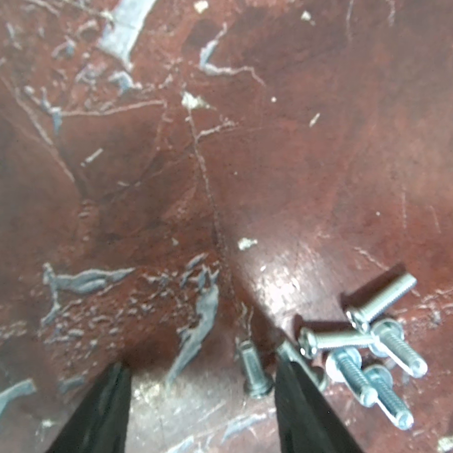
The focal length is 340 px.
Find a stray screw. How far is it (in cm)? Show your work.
Pixel: (361, 314)
Edge pixels: (352, 323), (415, 283)
Apparent size = sqrt((415 - 352)**2 + (323 - 283)**2) = 75 px
Physical size ~ 2.3 cm
Depth = focal length * physical size / apparent size = 340 * 2.3 / 75 = 10.4 cm
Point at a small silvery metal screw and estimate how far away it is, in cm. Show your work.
Pixel: (341, 364)
Edge pixels: (336, 349), (362, 404)
Apparent size = sqrt((362 - 336)**2 + (404 - 349)**2) = 61 px
Physical size ~ 1.7 cm
Depth = focal length * physical size / apparent size = 340 * 1.7 / 61 = 9.5 cm
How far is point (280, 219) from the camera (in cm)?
9.7
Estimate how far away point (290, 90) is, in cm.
9.2
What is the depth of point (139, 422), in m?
0.100
